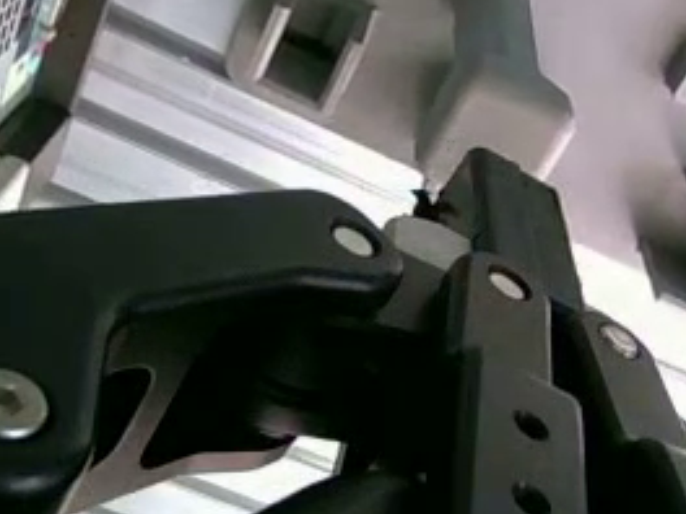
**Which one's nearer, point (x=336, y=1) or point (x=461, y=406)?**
point (x=461, y=406)

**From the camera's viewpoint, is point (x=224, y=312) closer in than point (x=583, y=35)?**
yes

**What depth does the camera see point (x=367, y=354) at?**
roughly 11.1 centimeters

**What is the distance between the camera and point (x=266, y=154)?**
roughly 39.8 centimeters

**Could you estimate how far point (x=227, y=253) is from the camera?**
roughly 10.2 centimeters

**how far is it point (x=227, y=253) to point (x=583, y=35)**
roughly 28.0 centimeters

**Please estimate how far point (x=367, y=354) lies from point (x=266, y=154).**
roughly 29.3 centimeters

